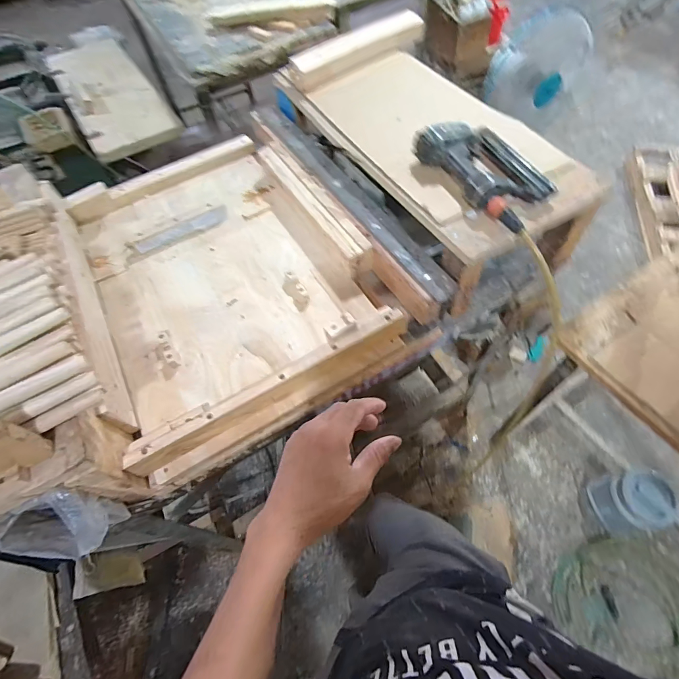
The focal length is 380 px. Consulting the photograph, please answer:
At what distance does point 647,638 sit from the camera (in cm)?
113.1

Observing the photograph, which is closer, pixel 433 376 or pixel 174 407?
pixel 174 407

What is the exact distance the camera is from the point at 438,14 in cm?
179.4

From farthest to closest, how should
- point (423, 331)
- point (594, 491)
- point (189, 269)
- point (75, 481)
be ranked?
point (594, 491) > point (189, 269) > point (423, 331) > point (75, 481)

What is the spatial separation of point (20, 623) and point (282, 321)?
0.684 meters

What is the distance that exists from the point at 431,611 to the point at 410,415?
103.0 cm

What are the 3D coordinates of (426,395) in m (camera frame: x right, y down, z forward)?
(0.364, 0.232, 1.577)

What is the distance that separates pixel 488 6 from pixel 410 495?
2145 mm

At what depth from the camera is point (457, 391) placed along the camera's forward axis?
134.9 centimetres

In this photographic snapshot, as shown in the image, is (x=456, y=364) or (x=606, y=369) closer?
(x=606, y=369)

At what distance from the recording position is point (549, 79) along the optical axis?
1.417 metres

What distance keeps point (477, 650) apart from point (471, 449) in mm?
1205

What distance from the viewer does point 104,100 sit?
155.6cm

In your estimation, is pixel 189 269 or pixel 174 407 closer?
pixel 174 407

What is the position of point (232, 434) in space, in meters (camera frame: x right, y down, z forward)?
(-0.183, 0.162, 0.645)

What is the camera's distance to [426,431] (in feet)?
4.960

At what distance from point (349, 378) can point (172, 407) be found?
1.086 feet

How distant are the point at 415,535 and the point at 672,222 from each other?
6.885ft

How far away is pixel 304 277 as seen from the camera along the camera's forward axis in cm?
82.7

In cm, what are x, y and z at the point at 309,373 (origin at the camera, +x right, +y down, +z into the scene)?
(-5.2, 5.9, 65.6)

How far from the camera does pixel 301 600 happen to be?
1.247 m

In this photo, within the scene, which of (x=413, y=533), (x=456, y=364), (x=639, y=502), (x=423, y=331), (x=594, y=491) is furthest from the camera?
(x=456, y=364)

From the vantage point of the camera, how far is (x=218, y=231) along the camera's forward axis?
91.8 cm
